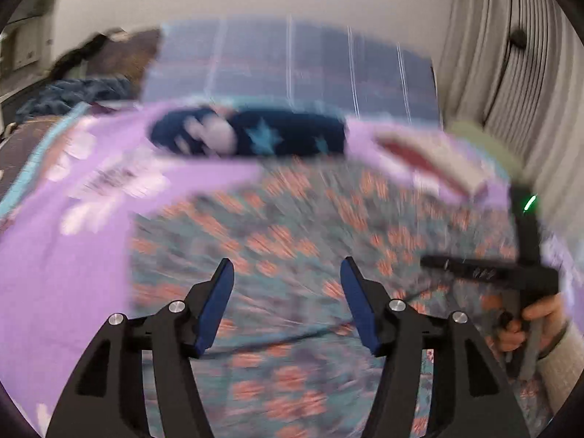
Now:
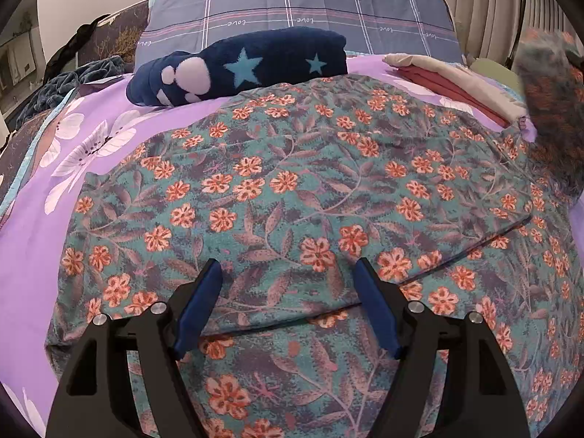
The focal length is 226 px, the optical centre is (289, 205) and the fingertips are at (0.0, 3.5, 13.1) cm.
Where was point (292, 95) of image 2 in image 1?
[307, 177]
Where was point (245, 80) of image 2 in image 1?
[260, 145]
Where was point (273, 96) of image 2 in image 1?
[292, 176]
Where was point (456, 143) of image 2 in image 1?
[420, 220]
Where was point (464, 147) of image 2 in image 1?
[426, 223]
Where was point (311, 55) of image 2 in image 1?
[317, 134]
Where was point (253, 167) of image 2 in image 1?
[284, 234]
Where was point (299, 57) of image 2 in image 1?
[306, 133]
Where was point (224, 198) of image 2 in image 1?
[267, 254]
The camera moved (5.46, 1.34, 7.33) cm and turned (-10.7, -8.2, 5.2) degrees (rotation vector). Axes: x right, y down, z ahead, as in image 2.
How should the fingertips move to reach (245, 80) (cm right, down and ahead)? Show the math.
In image 1: (260, 145)
Lens distortion: too large to triangulate
Estimated depth ≈ 26.1 cm
Right of the camera ≈ -5.7 cm
Down from the camera ≈ -16.4 cm
Offset = (right, down, depth) − fingertips = (-5.7, -16.4, 26.1) − (0.0, 3.5, 13.1) = (-5.7, -19.9, 13.0) cm
Between the fingers? no
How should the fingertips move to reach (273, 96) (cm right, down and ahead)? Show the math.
In image 1: (292, 176)
Lens distortion: small
Corrected for the turn = (292, 176) rotated by (10.7, 8.2, -5.2) degrees = (321, 129)
Parallax in x = 321 − 273 = 48 px
Pixels from centre = 321 − 289 = 32 px
Depth = (focal length × move right − pixels from centre × move ahead) ÷ parallax = (226 × 5.46 − 32 × 7.33) ÷ 48 = (1233.96 − 234.56) ÷ 48 = 999.4 ÷ 48 = 20.8 cm
Right of the camera ≈ -1.6 cm
Down from the camera ≈ -11.0 cm
Offset = (right, down, depth) − fingertips = (-1.6, -11.0, 20.8) − (0.0, 3.5, 13.1) = (-1.6, -14.5, 7.7) cm
Between the fingers? no
